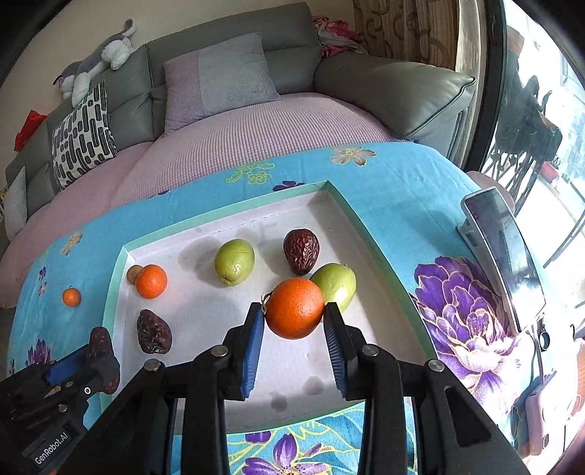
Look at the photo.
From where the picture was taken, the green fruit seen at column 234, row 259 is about 19.6 centimetres away.
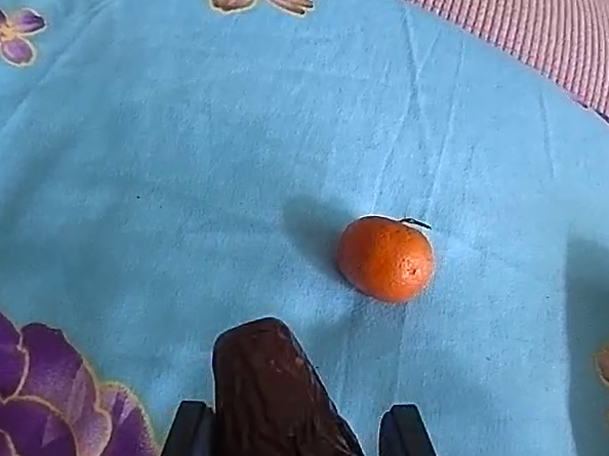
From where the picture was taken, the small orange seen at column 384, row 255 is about 22.3 centimetres away.
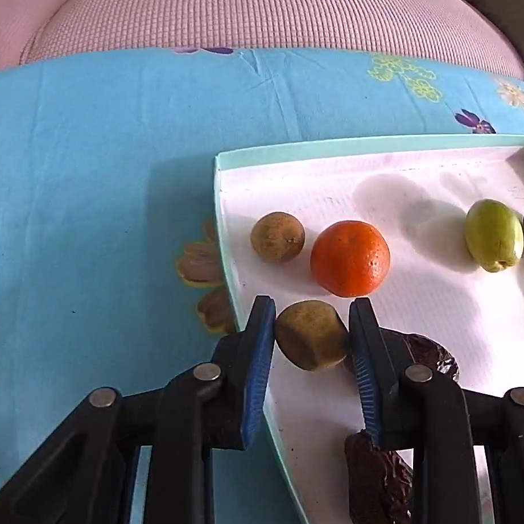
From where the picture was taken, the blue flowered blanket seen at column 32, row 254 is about 15.1 centimetres away.
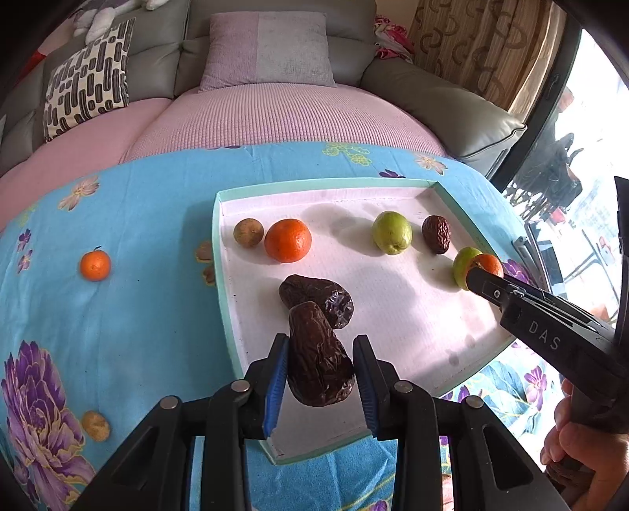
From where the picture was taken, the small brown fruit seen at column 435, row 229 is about 23.6 centimetres away.
